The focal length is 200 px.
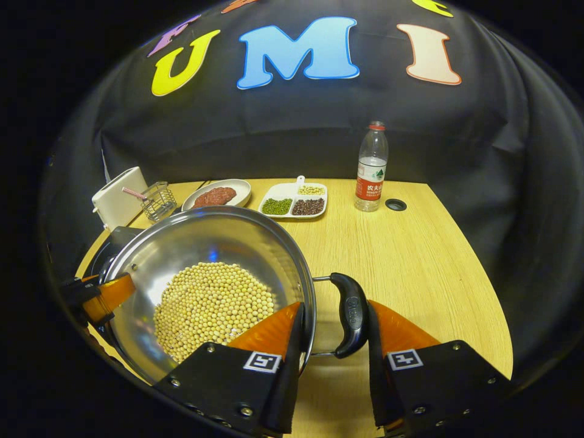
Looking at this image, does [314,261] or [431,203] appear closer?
[314,261]

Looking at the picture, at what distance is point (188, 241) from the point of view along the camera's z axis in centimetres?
25.3

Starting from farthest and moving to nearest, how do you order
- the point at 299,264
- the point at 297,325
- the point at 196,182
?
the point at 196,182, the point at 299,264, the point at 297,325

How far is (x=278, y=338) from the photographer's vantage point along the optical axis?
88 mm

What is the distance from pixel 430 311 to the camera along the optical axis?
20.0 cm

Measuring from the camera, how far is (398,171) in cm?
50.4

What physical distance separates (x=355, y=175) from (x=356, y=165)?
0.124ft

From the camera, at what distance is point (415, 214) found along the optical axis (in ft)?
1.294

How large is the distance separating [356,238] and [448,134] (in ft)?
1.478

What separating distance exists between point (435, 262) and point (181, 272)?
420mm

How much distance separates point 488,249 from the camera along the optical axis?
468 millimetres

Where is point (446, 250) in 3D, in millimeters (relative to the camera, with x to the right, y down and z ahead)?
(297, 70, 287)

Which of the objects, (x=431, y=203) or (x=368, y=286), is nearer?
(x=368, y=286)

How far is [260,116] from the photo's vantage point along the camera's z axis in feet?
1.636

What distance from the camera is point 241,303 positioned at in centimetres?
19.8

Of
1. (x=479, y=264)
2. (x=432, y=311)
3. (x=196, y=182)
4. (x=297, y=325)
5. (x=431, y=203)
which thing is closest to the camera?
(x=297, y=325)

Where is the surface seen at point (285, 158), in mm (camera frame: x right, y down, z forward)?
(-25, -209, 571)

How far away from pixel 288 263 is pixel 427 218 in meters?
0.380

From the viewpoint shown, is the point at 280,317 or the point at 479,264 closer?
the point at 280,317

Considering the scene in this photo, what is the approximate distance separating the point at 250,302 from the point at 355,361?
0.153 meters

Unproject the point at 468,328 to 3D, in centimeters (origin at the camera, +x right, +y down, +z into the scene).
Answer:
(24.5, 18.7, 14.8)

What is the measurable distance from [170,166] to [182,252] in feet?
2.149

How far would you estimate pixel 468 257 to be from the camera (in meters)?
0.257
